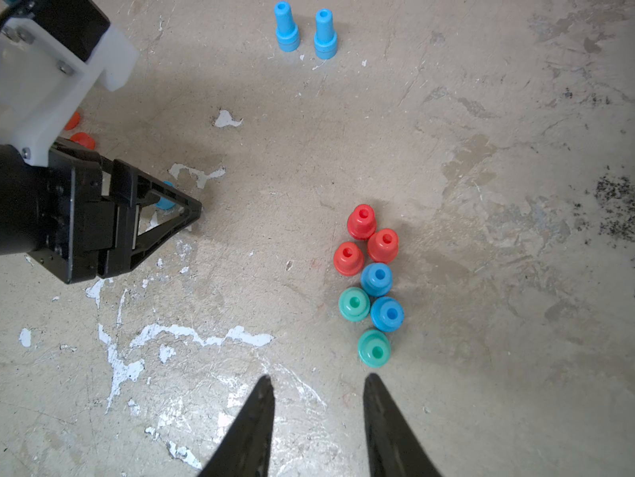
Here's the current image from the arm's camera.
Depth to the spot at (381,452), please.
72 mm
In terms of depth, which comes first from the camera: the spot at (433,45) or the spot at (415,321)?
the spot at (415,321)
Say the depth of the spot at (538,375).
209 mm
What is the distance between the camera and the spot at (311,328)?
231 mm
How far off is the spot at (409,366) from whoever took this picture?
217 mm
